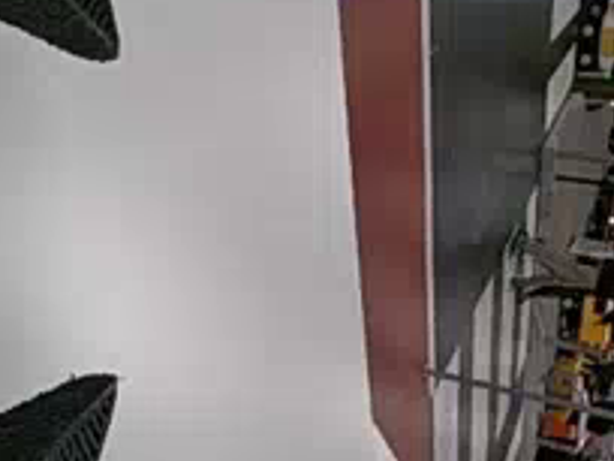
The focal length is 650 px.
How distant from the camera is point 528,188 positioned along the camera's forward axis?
6060 mm

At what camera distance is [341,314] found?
608 mm

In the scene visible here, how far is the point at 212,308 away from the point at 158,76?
0.152 metres

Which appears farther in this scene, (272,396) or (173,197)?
(272,396)

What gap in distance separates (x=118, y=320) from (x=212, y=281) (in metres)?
0.079

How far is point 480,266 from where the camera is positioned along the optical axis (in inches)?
186.86

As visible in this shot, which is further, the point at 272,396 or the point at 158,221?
the point at 272,396

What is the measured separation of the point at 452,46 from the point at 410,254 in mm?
1165

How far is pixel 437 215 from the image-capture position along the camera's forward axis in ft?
11.993

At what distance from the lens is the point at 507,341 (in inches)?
241.61

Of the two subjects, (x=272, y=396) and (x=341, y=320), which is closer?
(x=272, y=396)

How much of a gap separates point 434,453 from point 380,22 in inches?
113.50

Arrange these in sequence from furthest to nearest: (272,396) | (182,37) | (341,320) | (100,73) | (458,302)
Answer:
(458,302), (341,320), (272,396), (182,37), (100,73)

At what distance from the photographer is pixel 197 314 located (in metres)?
0.414

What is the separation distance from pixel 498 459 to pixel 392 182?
4589 millimetres

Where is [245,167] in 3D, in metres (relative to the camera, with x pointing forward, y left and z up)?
(0.435, 0.039, 0.042)

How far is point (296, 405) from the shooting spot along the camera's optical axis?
55.1 centimetres

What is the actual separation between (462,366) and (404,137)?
2.157m

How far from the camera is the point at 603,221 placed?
35.236 ft

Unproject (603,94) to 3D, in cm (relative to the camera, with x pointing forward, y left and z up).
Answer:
(794.5, -378.8, 173.5)

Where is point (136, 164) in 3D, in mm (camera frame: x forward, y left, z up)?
(348, 87, 35)

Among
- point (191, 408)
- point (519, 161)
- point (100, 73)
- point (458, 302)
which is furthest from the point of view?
point (519, 161)

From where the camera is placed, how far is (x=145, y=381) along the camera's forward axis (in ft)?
1.247
